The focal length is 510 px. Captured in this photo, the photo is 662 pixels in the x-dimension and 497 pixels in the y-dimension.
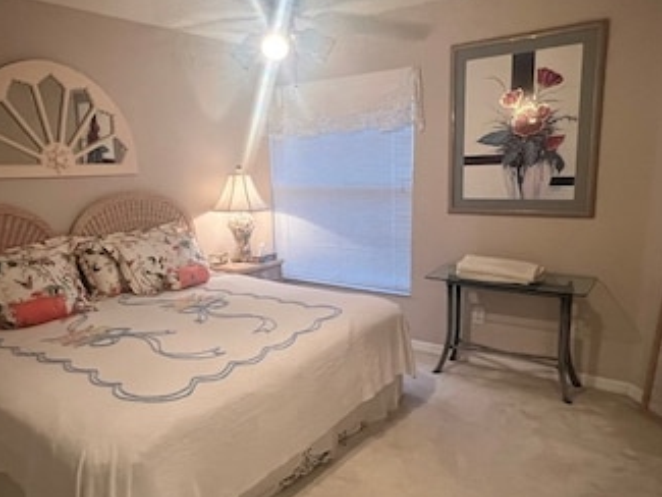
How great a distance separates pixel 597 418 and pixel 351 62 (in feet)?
9.17

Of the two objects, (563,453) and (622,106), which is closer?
(563,453)

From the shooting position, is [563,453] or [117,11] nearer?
[563,453]

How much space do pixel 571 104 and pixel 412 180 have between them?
3.58ft

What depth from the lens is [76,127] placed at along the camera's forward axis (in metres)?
3.17

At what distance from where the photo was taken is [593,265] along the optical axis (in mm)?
3135

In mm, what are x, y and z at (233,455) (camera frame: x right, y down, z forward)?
(-352, 735, 1747)

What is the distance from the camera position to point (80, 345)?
2136mm

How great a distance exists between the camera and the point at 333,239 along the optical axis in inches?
166

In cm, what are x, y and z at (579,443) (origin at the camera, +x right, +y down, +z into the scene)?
(122, 97, 258)

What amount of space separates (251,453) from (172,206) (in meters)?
2.39

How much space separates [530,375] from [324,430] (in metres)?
1.72

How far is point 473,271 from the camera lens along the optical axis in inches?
128

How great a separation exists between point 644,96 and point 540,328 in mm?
1458

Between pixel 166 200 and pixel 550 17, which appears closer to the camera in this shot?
pixel 550 17

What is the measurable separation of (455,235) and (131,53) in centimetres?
256

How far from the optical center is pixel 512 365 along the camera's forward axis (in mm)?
3476

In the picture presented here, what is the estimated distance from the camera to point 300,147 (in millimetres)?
4226

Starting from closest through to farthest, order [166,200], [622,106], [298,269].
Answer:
[622,106], [166,200], [298,269]

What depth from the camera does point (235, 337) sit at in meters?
2.25

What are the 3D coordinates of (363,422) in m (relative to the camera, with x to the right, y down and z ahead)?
(0.16, 0.94, 2.71)

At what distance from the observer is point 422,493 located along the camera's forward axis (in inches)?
86.1

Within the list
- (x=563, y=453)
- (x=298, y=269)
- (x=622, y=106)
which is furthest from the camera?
(x=298, y=269)
